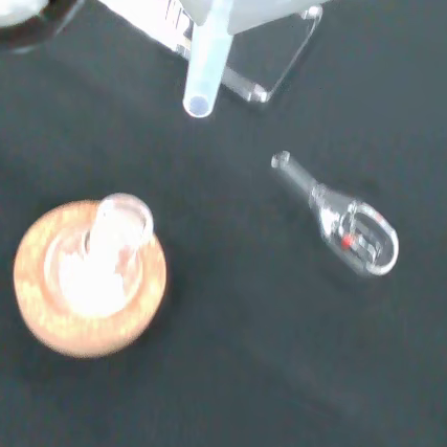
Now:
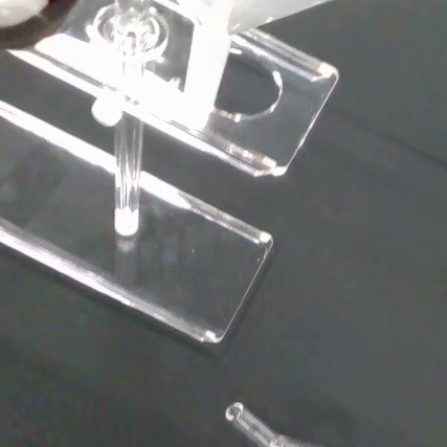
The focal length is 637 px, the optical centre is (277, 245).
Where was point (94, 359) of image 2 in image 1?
[149, 95]
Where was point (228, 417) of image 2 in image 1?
[273, 164]
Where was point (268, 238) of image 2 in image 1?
[316, 11]
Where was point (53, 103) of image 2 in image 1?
out of view
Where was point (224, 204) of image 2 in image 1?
out of view
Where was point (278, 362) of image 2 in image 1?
[321, 126]
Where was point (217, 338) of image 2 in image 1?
[264, 96]
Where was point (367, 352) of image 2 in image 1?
[403, 130]
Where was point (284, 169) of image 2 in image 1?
out of view
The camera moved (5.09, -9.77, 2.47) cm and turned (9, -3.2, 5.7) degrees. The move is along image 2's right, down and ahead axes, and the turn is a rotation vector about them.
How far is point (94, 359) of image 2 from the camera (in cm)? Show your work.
Same point in image 1: (149, 95)
Lens distortion: small
With the camera's turn undone = (149, 95) rotated by (-9, 3.2, -5.7) degrees = (179, 210)
Parallax in y = 210 - 359 = -149 px
Pixels from centre = 210 - 245 = -35 px
Depth = (focal length * move down - pixels from centre * move ahead) / parallax = (637 * (-9.77) - (-35) * 2.47) / (-149) = (-6223.49 - (-86.45)) / (-149) = -6137.04 / (-149) = 41.2 cm
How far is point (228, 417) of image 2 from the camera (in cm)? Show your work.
Same point in image 1: (273, 164)
Lens distortion: small
With the camera's turn undone = (273, 164) rotated by (-9, 3.2, -5.7) degrees = (305, 263)
Parallax in y = 263 - 417 = -154 px
Pixels from centre = 263 - 245 = 18 px
Depth = (focal length * move down - pixels from centre * move ahead) / parallax = (637 * (-9.77) - 18 * 2.47) / (-154) = (-6223.49 - 44.46) / (-154) = -6267.95 / (-154) = 40.7 cm
